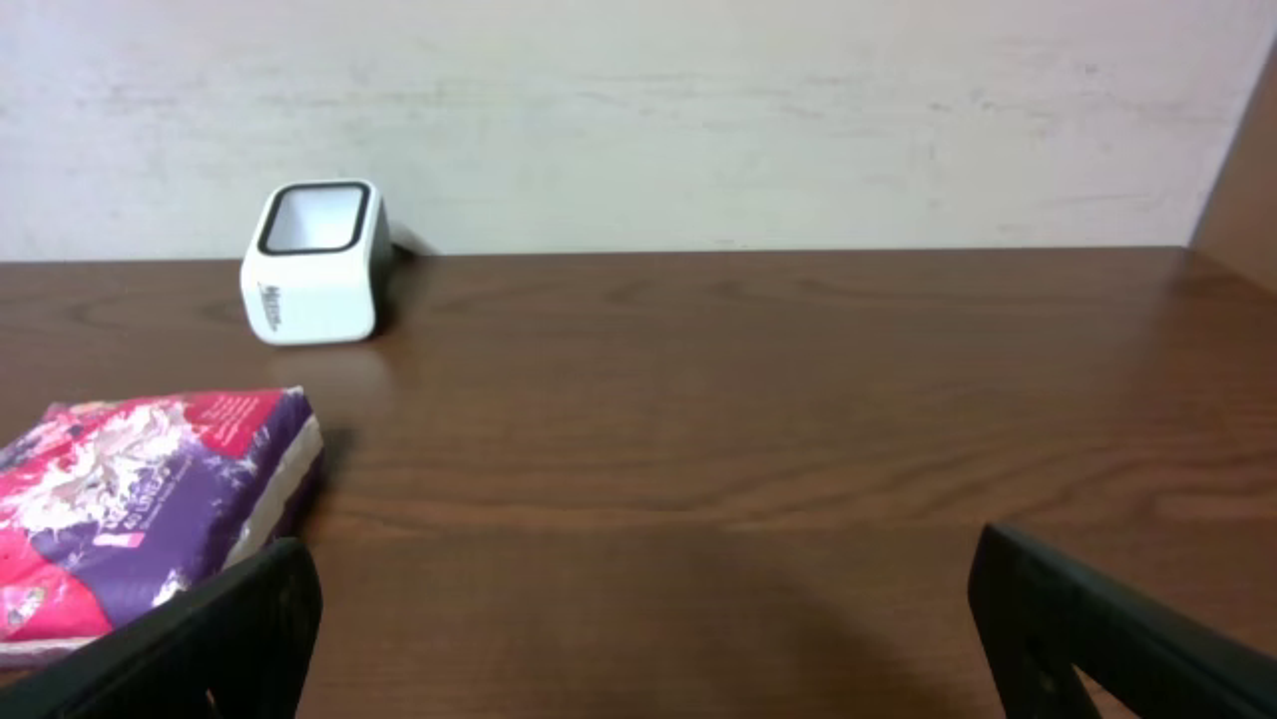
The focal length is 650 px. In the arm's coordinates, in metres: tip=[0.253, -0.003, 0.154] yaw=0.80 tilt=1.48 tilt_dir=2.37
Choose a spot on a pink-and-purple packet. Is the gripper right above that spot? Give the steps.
Pink-and-purple packet: pixel (152, 486)
Where the gripper would land: below the picture
Offset right in the picture ≈ -0.199 m
Offset up in the picture ≈ 0.136 m
Picture right, in the arm's axes = (cos(yaw), sin(yaw)) = (cos(0.80), sin(0.80)) = (0.697, 0.717)
Picture up, in the arm's axes = (-sin(yaw), cos(yaw)) = (-0.717, 0.697)
Move = offset right * picture right + offset up * picture up = -0.199 * (0.697, 0.717) + 0.136 * (-0.717, 0.697) = (-0.236, -0.048) m
Goal = tip + move = (0.253, -0.003) + (-0.236, -0.048) = (0.017, -0.051) m
Length of the move = sqrt((-0.236)^2 + (-0.048)^2) = 0.241 m
Lined up (within 0.02 m)? 0.241 >= 0.02, so no
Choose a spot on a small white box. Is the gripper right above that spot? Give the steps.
Small white box: pixel (316, 260)
Where the gripper would land: below the picture
Offset right in the picture ≈ -0.223 m
Offset up in the picture ≈ 0.356 m
Picture right, in the arm's axes = (cos(yaw), sin(yaw)) = (cos(0.80), sin(0.80)) = (0.697, 0.717)
Picture up, in the arm's axes = (-sin(yaw), cos(yaw)) = (-0.717, 0.697)
Move = offset right * picture right + offset up * picture up = -0.223 * (0.697, 0.717) + 0.356 * (-0.717, 0.697) = (-0.411, 0.088) m
Goal = tip + move = (0.253, -0.003) + (-0.411, 0.088) = (-0.158, 0.085) m
Length of the move = sqrt((-0.411)^2 + 0.088^2) = 0.420 m
Lined up (within 0.02 m)? 0.420 >= 0.02, so no
